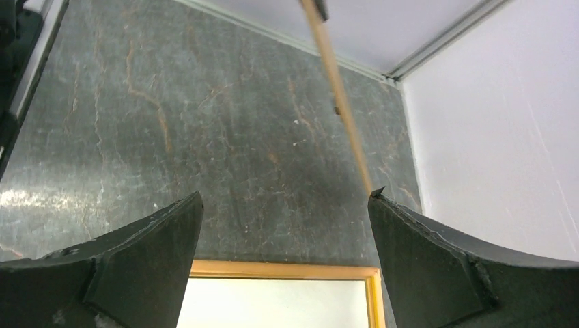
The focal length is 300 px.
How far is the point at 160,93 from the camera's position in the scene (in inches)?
17.61

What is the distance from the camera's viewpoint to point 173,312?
111 millimetres

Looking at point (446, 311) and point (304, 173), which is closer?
point (446, 311)

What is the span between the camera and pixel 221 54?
529 mm

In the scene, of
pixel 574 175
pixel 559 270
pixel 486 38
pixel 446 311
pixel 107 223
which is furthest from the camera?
pixel 486 38

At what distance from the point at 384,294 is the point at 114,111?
52.1 cm

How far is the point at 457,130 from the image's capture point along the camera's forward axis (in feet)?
2.113

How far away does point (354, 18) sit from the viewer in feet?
2.141

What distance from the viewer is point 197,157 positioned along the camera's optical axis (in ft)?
1.451

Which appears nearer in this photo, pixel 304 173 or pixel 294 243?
pixel 294 243

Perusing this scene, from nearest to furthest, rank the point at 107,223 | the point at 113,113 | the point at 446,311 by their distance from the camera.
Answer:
the point at 446,311
the point at 107,223
the point at 113,113

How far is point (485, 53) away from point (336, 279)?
1.833 ft

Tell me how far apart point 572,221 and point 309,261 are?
412 millimetres

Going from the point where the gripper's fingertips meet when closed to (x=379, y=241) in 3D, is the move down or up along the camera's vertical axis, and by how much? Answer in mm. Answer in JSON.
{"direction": "down", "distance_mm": 18}

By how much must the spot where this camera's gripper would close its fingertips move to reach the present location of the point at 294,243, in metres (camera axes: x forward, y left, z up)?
(0.322, -0.012, -0.109)

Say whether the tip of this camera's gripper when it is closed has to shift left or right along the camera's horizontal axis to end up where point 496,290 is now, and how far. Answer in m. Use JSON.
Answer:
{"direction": "right", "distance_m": 0.043}

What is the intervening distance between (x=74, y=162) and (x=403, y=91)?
0.733 meters

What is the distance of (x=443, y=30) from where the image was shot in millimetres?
685

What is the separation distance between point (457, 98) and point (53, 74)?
74.1 cm

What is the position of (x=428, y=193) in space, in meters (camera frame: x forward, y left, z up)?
(0.671, -0.321, -0.064)

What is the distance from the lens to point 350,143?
610 mm

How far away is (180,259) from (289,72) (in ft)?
1.739

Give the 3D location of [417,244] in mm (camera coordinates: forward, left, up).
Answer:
(94, -41, -26)

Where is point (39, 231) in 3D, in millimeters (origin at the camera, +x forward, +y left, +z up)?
(325, 275, -74)

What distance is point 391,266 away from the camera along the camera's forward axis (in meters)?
0.118

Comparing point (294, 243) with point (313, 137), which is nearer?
point (294, 243)

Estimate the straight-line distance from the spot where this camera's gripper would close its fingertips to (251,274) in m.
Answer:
0.300
